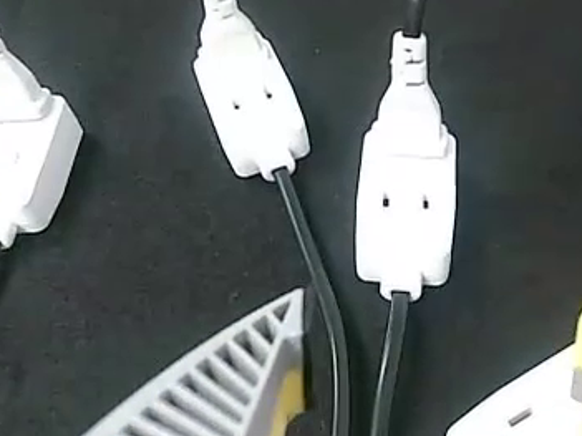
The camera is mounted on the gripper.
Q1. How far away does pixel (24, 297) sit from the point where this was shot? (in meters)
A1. Measured from the camera, pixel (24, 297) is 0.245 m away.

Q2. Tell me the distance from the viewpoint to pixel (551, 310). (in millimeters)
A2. The camera is separated from pixel (551, 310) by 217 mm.

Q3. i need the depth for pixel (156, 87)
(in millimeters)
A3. Pixel (156, 87) has a depth from the camera of 294 mm.

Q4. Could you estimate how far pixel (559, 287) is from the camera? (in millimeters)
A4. Pixel (559, 287) is at a depth of 221 mm.

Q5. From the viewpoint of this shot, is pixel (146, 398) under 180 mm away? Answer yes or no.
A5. Yes

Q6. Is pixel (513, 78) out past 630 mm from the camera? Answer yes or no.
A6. No

